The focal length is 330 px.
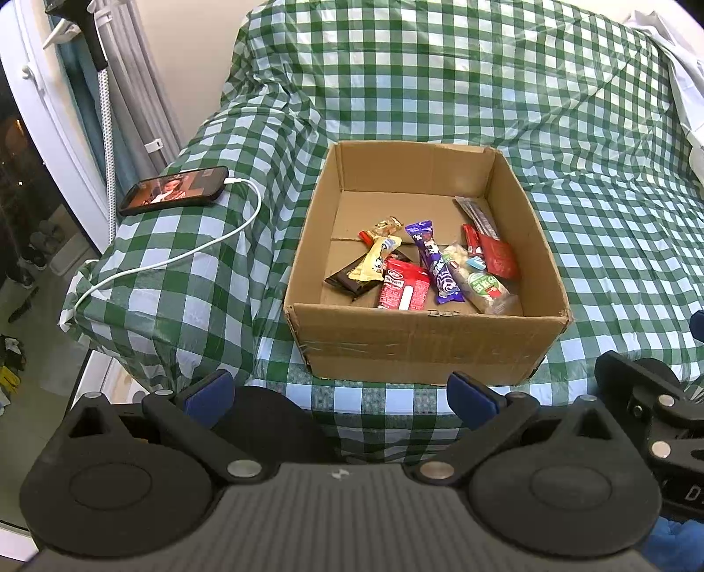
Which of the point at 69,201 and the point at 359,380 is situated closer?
the point at 359,380

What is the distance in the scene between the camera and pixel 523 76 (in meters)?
0.565

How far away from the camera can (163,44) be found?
693mm

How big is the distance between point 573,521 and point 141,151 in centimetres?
99.7

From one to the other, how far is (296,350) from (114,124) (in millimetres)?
777

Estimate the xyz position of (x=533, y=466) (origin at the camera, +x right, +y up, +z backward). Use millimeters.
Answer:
(40, -37, -54)

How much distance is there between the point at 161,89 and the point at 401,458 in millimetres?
1195

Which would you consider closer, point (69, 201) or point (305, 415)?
point (305, 415)

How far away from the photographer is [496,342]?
0.963 feet

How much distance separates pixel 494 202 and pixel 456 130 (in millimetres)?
274

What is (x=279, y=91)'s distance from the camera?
2.096 feet

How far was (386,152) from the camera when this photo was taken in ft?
1.656

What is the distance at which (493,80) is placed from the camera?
587 mm

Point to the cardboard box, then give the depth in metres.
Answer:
(423, 348), 0.315 metres

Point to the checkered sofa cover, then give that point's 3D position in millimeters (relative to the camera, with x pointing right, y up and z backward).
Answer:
(484, 88), at (332, 479, -603)

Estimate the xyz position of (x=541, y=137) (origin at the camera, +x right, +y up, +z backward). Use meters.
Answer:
(0.484, 0.380, -0.622)

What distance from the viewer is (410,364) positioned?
0.341m

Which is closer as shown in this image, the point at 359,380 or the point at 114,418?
the point at 114,418

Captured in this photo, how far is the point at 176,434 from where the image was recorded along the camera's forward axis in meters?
0.068
